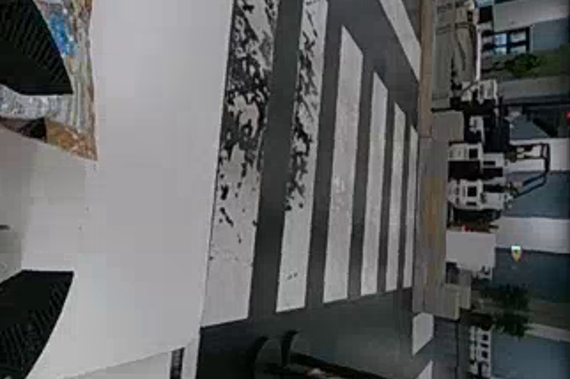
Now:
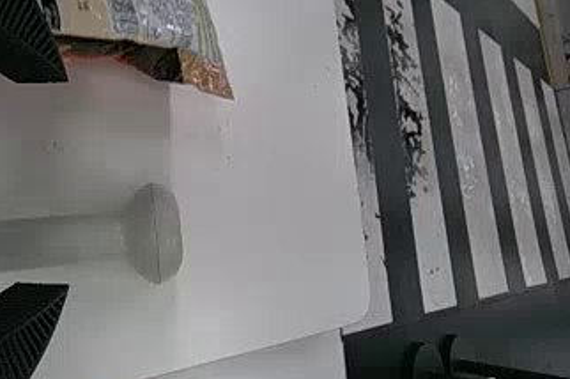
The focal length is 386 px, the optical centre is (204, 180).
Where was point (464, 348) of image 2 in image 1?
[302, 343]
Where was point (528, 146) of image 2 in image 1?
[389, 179]
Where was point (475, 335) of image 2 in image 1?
[313, 333]
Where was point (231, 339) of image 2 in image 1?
[59, 367]
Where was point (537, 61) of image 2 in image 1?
[411, 107]
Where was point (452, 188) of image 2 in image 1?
[322, 206]
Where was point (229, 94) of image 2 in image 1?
[93, 155]
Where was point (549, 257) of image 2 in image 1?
[383, 272]
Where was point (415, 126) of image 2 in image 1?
[304, 147]
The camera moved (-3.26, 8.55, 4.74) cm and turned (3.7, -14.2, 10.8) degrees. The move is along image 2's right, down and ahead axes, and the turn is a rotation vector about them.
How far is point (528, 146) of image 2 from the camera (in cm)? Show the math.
Same point in image 1: (389, 179)
Lens distortion: small
Corrected for the turn = (389, 179) rotated by (-3.7, 14.2, -10.8) degrees = (523, 155)
Parallax in y = 155 − 146 = 9 px, too small to triangulate
Depth by eye ≈ 371.2 cm
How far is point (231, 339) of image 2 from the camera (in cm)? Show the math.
Same point in image 1: (59, 367)
Lens distortion: small
Corrected for the turn = (59, 367) rotated by (-3.7, 14.2, -10.8) degrees = (196, 404)
Parallax in y = 404 − 339 = 65 px
Pixels from centre = 404 − 180 = 224 px
Depth = (focal length × move down − pixels from centre × move ahead) / parallax = (386 × 8.55 − 224 × 4.74) / 65 = (3300.3 − 1061.76) / 65 = 2238.54 / 65 = 34.4 cm
